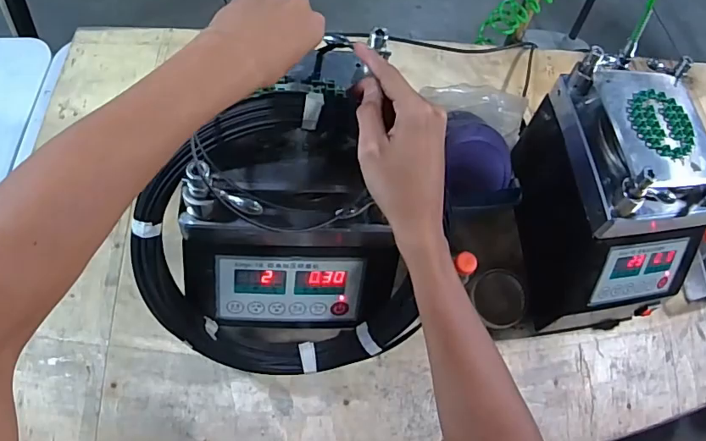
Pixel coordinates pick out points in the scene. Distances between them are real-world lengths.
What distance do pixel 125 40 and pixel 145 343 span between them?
1.860 feet

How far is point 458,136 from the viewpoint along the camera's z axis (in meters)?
0.688

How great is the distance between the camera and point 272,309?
551 millimetres

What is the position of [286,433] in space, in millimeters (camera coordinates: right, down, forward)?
(-70, 271, 614)

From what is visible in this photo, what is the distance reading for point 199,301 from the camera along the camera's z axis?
532 millimetres

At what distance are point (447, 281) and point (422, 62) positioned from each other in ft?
2.016

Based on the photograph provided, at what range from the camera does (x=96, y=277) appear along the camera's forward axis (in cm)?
64.8

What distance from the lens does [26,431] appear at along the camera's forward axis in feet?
1.770

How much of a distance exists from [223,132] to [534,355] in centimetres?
54.5

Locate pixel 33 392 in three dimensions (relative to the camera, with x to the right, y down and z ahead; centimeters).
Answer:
(-39.2, 25.0, 56.4)

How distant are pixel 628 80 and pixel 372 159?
0.411 meters

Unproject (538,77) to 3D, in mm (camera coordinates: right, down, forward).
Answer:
(370, -258, 949)

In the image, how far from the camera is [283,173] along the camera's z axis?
47.1 cm

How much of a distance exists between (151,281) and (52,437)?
29.2 cm

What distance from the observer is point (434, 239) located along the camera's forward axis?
1.342 feet

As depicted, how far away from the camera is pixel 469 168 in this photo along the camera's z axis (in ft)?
2.313

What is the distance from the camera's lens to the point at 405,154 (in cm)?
39.5

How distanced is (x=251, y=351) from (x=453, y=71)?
2.080 feet
